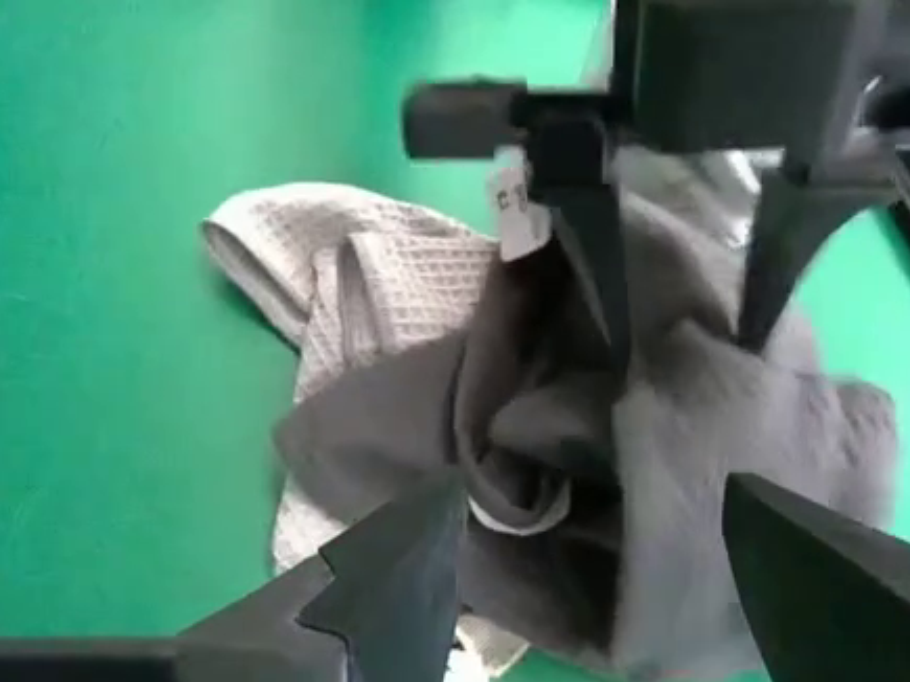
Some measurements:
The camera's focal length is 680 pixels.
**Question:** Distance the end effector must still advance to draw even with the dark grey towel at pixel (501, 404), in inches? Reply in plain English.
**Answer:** To be level with the dark grey towel at pixel (501, 404), the gripper must still advance 6.7 in.

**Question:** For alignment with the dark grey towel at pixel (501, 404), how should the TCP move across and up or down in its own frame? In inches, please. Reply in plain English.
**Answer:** In the gripper frame, pointing the fingers straight at the dark grey towel at pixel (501, 404) calls for a shift of 1.1 in left and 2.1 in down.

